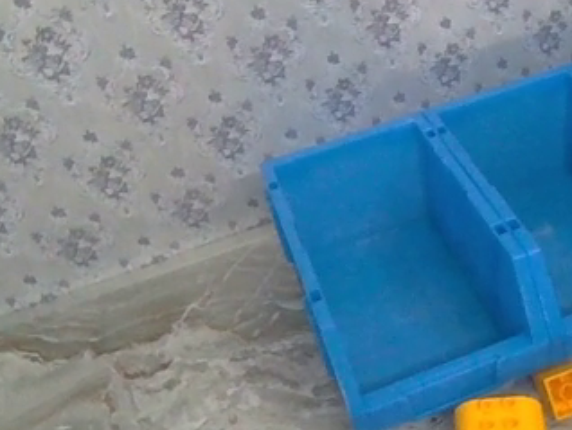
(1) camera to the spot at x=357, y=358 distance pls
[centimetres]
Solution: 57.8 cm
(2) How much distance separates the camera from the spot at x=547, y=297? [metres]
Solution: 0.478 m
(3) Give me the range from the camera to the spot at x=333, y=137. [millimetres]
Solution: 722 mm
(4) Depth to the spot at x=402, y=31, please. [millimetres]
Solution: 669 mm
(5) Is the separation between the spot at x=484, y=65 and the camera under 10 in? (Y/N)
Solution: N
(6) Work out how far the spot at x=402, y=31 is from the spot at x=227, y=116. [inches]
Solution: 7.3 in
